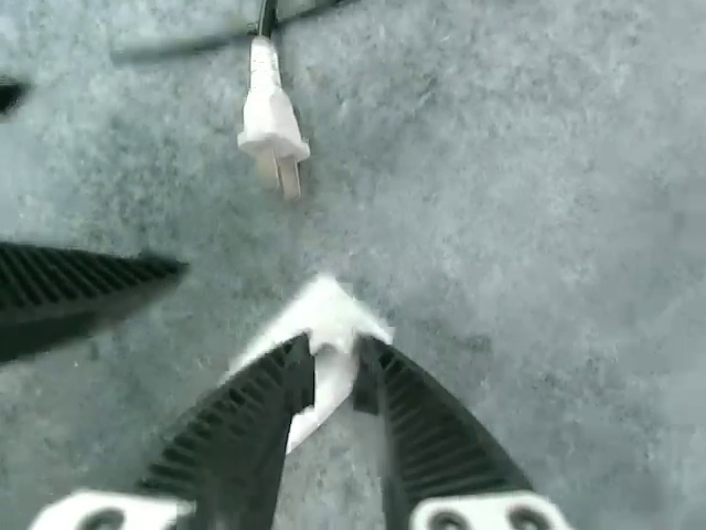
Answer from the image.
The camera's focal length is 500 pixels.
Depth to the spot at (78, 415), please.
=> It's 15.7 cm away.
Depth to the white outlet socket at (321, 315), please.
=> It's 15.9 cm away.
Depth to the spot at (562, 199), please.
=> It's 16.1 cm away.
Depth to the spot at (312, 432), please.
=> It's 15.9 cm away.
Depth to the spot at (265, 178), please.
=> It's 16.3 cm away.
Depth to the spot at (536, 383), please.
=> It's 15.9 cm away.
